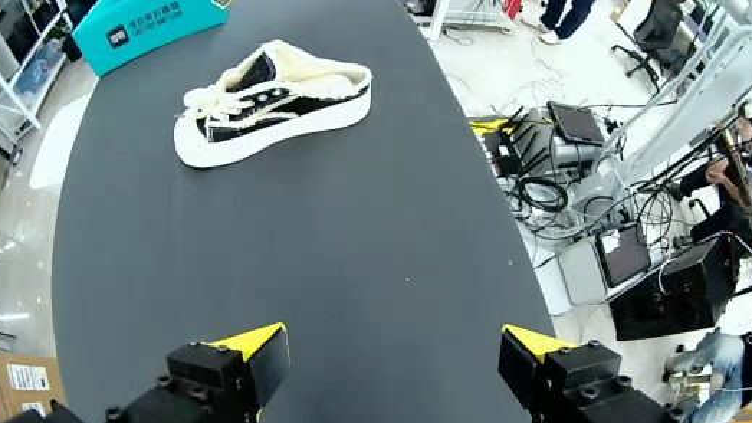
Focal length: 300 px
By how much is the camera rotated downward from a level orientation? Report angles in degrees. 67°
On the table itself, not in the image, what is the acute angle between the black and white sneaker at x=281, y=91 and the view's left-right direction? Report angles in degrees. 22°
